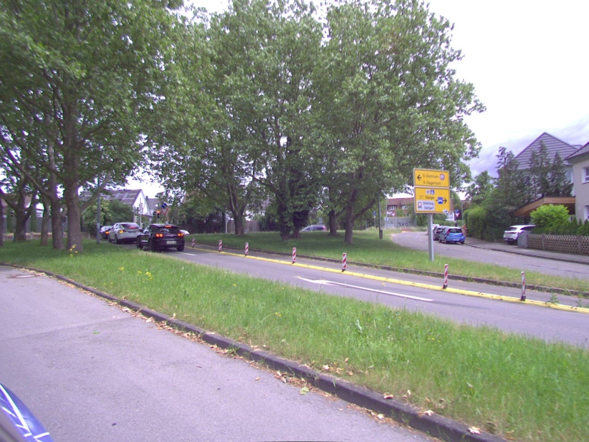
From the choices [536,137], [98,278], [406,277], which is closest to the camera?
[98,278]

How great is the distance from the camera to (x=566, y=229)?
23.0 metres

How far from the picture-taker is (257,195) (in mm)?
41862

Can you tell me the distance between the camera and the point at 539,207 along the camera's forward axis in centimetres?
2642

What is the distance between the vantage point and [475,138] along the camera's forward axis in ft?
82.1

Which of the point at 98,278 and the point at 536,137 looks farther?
the point at 536,137

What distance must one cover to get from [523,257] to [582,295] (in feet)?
43.1

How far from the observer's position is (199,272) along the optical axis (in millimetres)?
10664

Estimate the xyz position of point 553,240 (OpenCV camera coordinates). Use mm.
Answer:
(17097, 1238, 23833)

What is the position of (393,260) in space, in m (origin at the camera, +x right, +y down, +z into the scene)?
(4.21, 1.63, 15.49)

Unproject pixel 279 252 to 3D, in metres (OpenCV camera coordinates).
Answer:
(-0.85, 1.77, 21.30)

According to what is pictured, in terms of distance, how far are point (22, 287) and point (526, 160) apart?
138 feet

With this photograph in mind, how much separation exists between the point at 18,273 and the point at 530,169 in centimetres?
3701

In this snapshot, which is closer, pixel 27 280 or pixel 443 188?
pixel 27 280

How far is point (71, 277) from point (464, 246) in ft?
96.7

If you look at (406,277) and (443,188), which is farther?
(443,188)

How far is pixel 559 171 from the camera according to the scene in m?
31.7

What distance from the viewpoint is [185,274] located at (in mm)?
9502

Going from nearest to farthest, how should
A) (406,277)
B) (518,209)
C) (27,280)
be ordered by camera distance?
1. (27,280)
2. (406,277)
3. (518,209)

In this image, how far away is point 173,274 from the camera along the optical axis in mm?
10047

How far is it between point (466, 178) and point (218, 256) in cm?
1645

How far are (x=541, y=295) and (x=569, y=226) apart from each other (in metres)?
17.2

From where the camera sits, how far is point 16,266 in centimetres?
1327
